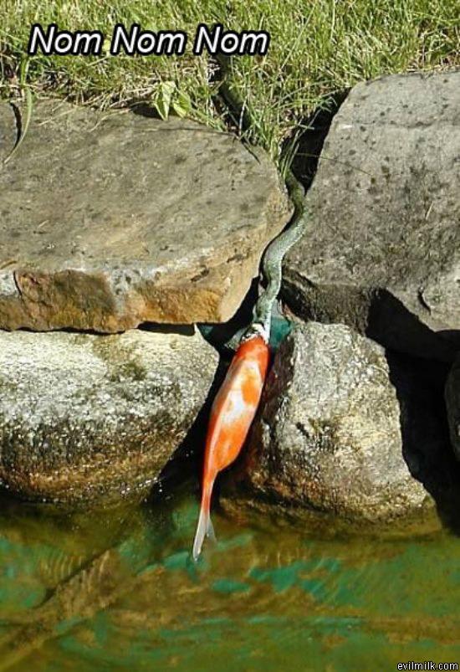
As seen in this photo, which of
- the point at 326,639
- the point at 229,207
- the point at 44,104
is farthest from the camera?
the point at 44,104

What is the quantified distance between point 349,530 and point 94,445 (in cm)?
89

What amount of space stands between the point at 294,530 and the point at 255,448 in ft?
0.97

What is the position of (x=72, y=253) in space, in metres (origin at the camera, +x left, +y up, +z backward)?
(0.55, 0.29, -4.20)

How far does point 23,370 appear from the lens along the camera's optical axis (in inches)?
166

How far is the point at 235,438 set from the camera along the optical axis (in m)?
4.06

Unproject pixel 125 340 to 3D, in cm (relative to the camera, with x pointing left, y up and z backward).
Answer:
(38, -2, -434)

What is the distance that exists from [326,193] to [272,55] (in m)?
0.94

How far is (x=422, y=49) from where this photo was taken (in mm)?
5332

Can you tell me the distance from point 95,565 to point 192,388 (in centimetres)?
70

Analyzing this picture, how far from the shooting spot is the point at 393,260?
4.26 metres

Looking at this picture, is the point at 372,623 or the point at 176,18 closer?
the point at 372,623

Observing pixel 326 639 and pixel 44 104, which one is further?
pixel 44 104

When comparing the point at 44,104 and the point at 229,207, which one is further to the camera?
the point at 44,104

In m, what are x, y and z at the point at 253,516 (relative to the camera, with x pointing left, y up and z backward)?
(-0.08, -0.60, -4.00)

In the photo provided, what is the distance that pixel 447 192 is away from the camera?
14.6 feet

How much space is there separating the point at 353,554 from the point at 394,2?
2.66 meters

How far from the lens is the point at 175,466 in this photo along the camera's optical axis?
4.22 meters

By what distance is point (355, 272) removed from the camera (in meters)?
4.26

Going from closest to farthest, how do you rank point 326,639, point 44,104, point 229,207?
point 326,639 < point 229,207 < point 44,104

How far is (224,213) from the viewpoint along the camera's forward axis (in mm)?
4371

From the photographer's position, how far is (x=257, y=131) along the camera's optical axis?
16.1 ft

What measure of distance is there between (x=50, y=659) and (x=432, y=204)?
2102 mm
